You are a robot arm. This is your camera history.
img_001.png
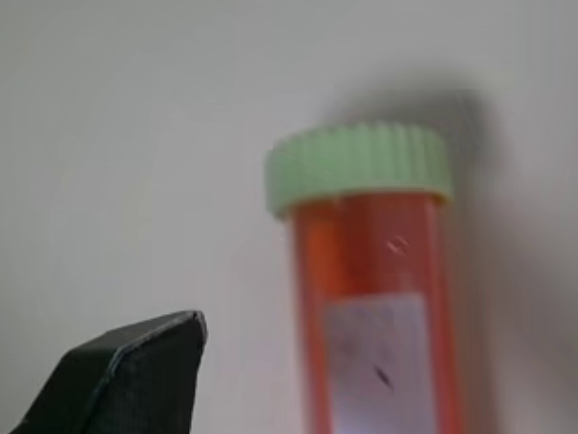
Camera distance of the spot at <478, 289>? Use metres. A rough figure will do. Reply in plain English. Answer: The spot at <478, 289> appears at a camera distance of 0.14 m.
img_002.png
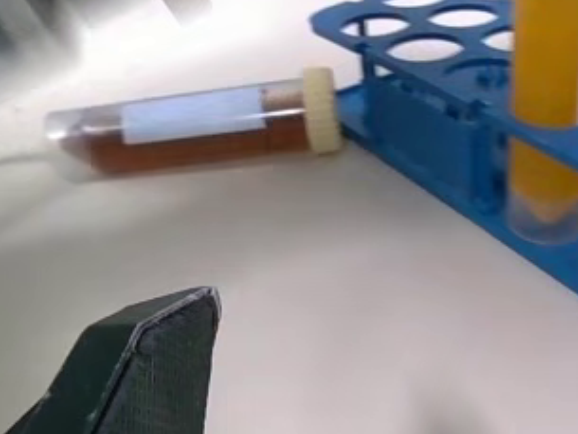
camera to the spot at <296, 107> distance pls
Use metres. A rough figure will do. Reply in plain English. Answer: The depth of the spot at <296, 107> is 0.30 m.
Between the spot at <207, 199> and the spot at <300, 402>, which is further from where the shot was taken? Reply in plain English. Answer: Comparing how far the spot at <300, 402> and the spot at <207, 199> are from the camera, the farther is the spot at <207, 199>.
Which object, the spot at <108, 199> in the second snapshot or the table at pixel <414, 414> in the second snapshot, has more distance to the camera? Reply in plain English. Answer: For the spot at <108, 199> in the second snapshot versus the table at pixel <414, 414> in the second snapshot, the deeper object is the spot at <108, 199> in the second snapshot.
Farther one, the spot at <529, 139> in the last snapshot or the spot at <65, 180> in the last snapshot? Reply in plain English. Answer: From the camera's viewpoint, the farther of the spot at <529, 139> in the last snapshot and the spot at <65, 180> in the last snapshot is the spot at <65, 180> in the last snapshot.
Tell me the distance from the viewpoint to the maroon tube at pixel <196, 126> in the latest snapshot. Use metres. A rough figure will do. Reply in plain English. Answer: The camera is separated from the maroon tube at pixel <196, 126> in the latest snapshot by 0.30 m.
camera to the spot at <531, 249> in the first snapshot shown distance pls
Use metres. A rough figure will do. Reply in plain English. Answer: The distance between the lens and the spot at <531, 249> in the first snapshot shown is 0.14 m.
